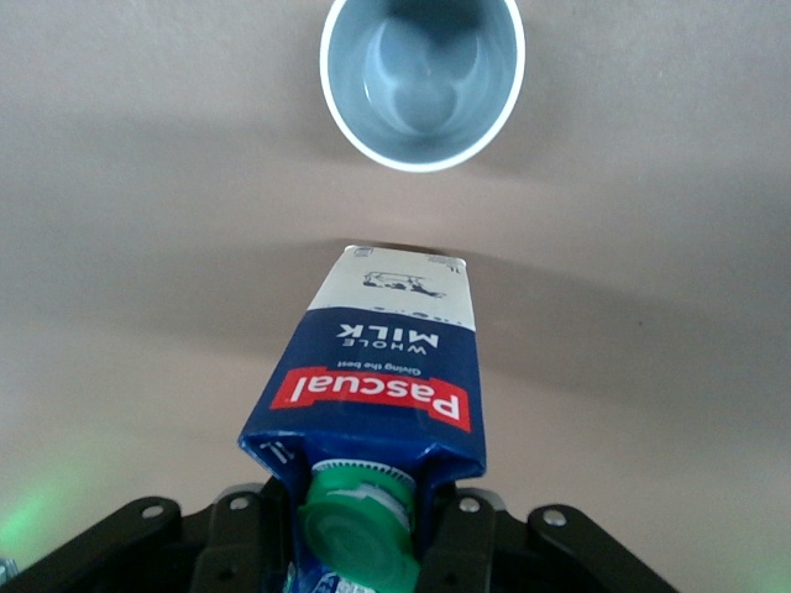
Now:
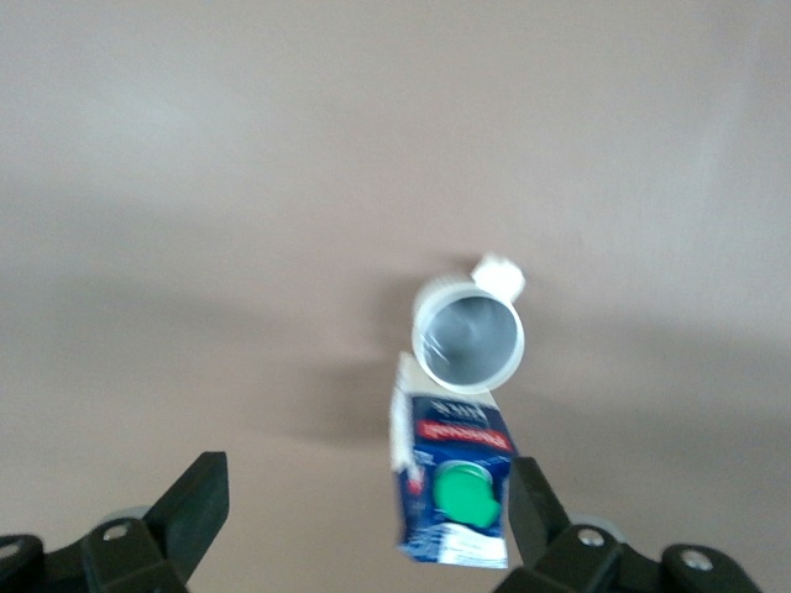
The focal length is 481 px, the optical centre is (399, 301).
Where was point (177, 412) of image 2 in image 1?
[72, 275]
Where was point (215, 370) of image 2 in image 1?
[100, 211]
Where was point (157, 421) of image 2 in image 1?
[53, 291]
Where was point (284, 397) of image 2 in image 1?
[202, 239]
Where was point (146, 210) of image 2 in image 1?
out of view
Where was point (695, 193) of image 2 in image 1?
out of view
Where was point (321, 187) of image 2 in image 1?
out of view
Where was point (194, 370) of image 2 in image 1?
[74, 214]
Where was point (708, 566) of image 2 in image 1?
on the gripper
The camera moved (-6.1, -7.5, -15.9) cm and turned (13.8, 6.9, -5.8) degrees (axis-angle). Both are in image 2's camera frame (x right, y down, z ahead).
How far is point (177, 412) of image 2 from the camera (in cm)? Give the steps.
Same point in image 1: (72, 275)
Lens distortion: small
Without the rotation = (72, 275) rotated by (-13.8, -6.9, 5.8) degrees = (-25, 355)
Shift in x = -25 - 177 = -202 px
Pixels from centre = -25 - 399 = -424 px
Depth = (focal length * move right - pixels from centre * move ahead) / shift = (481 * (-6.1) - (-424) * (-15.9)) / (-202) = (-2934.1 - 6741.6) / (-202) = -9675.7 / (-202) = 47.9 cm
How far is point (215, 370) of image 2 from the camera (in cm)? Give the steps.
Same point in image 1: (100, 211)
Lens distortion: small
Without the rotation = (100, 211) rotated by (-13.8, -6.9, 5.8) degrees = (27, 291)
Shift in x = 27 - 215 = -188 px
Pixels from centre = 27 - 399 = -372 px
Depth = (focal length * move right - pixels from centre * move ahead) / shift = (481 * (-6.1) - (-372) * (-15.9)) / (-188) = (-2934.1 - 5914.8) / (-188) = -8848.9 / (-188) = 47.1 cm
